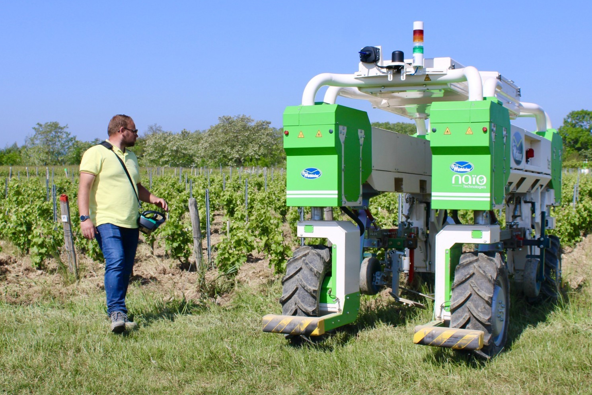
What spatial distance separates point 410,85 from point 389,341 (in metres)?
2.08

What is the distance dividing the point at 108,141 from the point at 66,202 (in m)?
2.30

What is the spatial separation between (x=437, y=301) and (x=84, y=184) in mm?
2988

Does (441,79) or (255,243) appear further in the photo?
(255,243)

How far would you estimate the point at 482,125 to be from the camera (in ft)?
14.9

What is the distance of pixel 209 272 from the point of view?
845cm

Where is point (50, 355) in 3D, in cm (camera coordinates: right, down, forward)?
(-178, 115, 477)

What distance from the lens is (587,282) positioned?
24.1 feet

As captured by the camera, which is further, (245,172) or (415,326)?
(245,172)

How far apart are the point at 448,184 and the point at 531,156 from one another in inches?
79.4

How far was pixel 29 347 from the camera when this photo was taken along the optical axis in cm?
493

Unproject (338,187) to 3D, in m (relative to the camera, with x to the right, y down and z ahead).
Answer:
(0.33, -0.07, 4.99)

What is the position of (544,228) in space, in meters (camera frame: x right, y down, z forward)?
(2.70, 0.34, 7.16)

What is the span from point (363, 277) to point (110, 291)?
215 cm

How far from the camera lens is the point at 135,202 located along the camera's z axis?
18.6 feet

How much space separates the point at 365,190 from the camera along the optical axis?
5705mm

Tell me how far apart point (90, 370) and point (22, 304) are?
2.79 m

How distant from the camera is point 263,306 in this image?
21.3 ft

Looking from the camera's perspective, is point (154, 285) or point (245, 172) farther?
point (245, 172)

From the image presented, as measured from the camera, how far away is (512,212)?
6.76 m

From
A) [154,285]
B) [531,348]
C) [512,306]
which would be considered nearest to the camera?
[531,348]

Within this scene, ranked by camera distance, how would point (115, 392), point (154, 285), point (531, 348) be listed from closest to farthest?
1. point (115, 392)
2. point (531, 348)
3. point (154, 285)

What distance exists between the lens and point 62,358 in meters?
4.73
